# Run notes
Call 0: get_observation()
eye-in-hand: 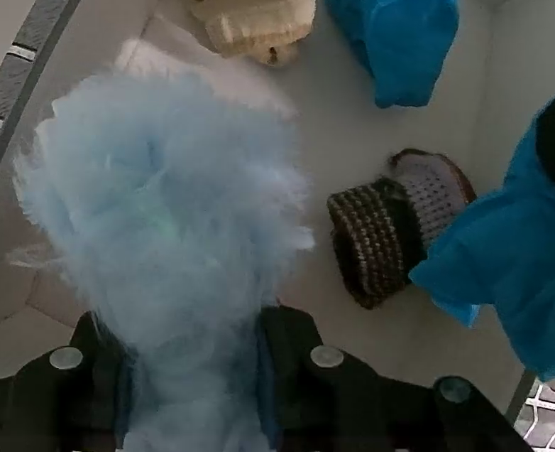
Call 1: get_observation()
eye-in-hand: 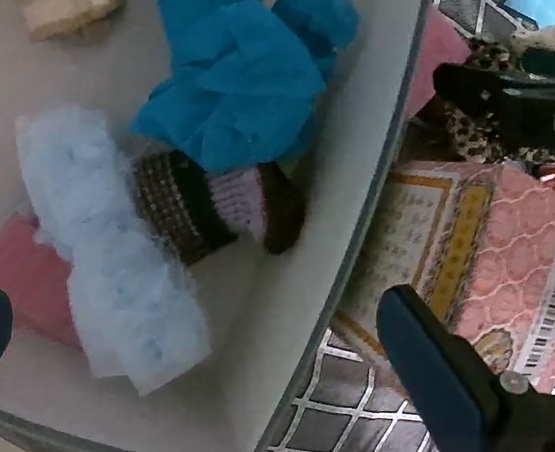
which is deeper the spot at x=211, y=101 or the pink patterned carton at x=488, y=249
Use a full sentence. Comparing how far the spot at x=211, y=101 and the pink patterned carton at x=488, y=249 are from the camera, the farther is the spot at x=211, y=101.
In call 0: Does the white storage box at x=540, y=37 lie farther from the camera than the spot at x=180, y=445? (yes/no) Yes
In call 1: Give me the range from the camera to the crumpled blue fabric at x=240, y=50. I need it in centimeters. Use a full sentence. The crumpled blue fabric at x=240, y=50 is at a depth of 15.2 centimetres.
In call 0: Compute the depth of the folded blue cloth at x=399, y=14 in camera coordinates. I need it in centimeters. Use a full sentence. In camera coordinates, the folded blue cloth at x=399, y=14 has a depth of 16.6 centimetres.
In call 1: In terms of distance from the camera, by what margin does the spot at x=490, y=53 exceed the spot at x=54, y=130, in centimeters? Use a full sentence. The distance from the camera to the spot at x=490, y=53 minus the distance to the spot at x=54, y=130 comes out to 7.0 centimetres.
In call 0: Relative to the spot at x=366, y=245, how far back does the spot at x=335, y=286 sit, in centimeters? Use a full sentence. The depth gap between the spot at x=366, y=245 and the farther spot at x=335, y=286 is 4.0 centimetres.
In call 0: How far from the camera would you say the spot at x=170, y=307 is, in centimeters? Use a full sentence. The camera is separated from the spot at x=170, y=307 by 7.9 centimetres.
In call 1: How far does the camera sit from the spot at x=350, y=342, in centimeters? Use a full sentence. From the lens, the spot at x=350, y=342 is about 16.6 centimetres away.
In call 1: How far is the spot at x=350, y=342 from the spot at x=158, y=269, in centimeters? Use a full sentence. The 3D distance between the spot at x=350, y=342 and the spot at x=158, y=269 comes to 8.3 centimetres.
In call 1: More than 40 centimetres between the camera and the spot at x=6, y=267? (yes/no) No
